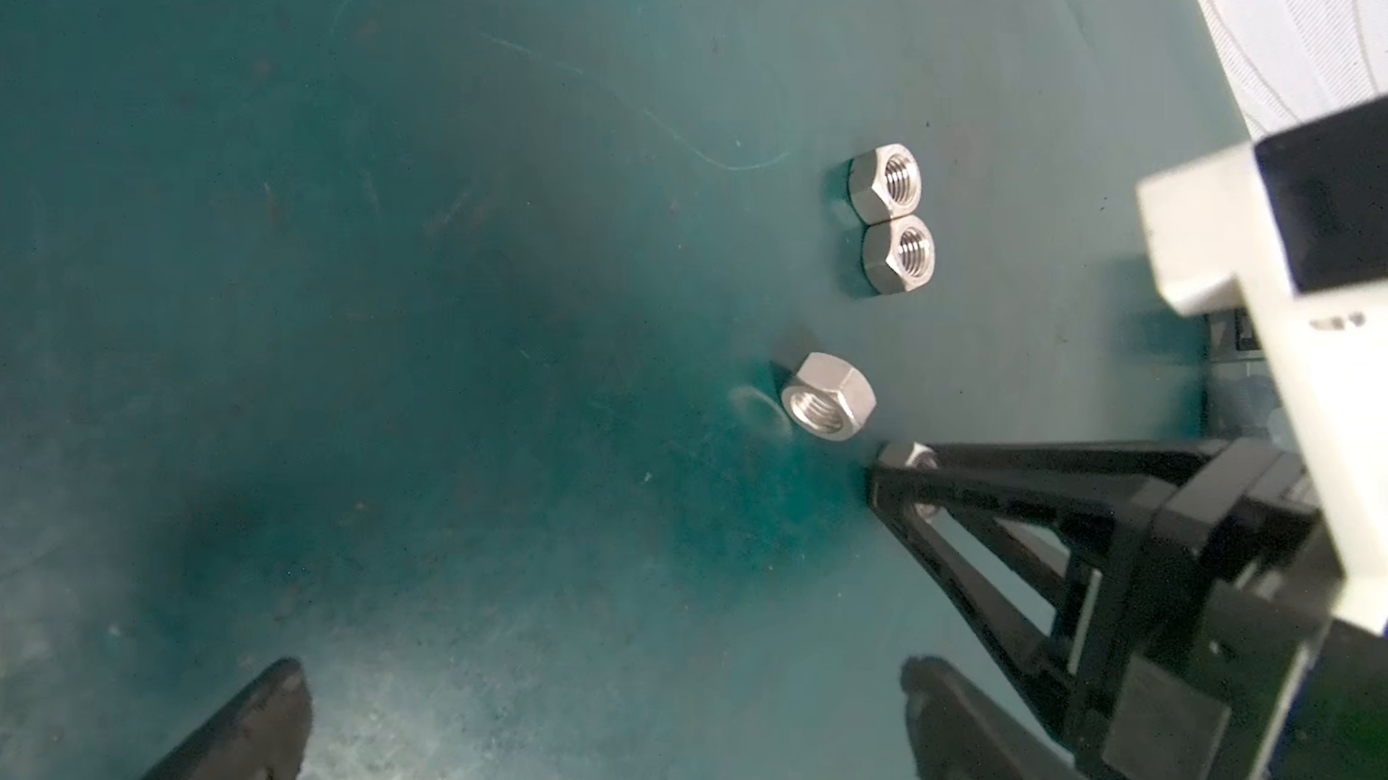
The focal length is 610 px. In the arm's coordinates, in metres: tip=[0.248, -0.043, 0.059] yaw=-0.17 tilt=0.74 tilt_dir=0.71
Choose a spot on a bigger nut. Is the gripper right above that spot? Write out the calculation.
Bigger nut: pixel (828, 394)
Where the gripper would land: (484, 612)
Gap right in the image ≈ 0.093 m
Gap up in the image ≈ 0.047 m
Image right, in the arm's axes = (cos(yaw), sin(yaw)) = (cos(-0.17), sin(-0.17)) = (0.986, -0.169)
Image up, in the arm's axes = (-sin(yaw), cos(yaw)) = (0.169, 0.986)
Move = gap right × image right + gap up × image up = 0.093 × (0.986, -0.169) + 0.047 × (0.169, 0.986) = (0.100, 0.031) m
Goal = tip + move = (0.248, -0.043) + (0.100, 0.031) = (0.348, -0.012) m
Distance to move = √(0.100² + 0.031²) = 0.105 m
Lined up (within 0.02 m)? 0.105 ≥ 0.02, so no
